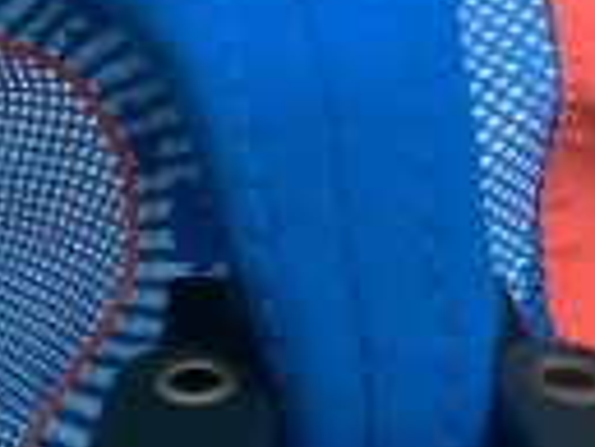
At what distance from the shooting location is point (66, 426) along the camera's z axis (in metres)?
0.109

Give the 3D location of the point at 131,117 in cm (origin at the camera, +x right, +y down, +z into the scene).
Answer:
(-1.7, -1.1, 10.0)

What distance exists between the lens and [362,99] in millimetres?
78

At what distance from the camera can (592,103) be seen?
0.117 metres

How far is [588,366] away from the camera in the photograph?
0.080 meters

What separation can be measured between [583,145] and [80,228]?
0.059 meters

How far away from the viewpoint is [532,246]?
117 mm

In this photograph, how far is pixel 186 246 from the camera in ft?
0.325

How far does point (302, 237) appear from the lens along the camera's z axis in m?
0.077

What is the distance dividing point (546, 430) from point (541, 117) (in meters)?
0.051

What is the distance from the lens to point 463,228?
7.8 centimetres

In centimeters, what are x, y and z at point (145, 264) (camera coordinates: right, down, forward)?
(-1.6, 0.4, 10.1)

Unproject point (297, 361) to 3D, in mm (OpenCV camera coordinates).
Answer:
(0, 10, 77)

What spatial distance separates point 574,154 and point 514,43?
0.015 metres

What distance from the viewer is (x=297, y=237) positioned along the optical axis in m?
0.077

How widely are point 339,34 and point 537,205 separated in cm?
4.8
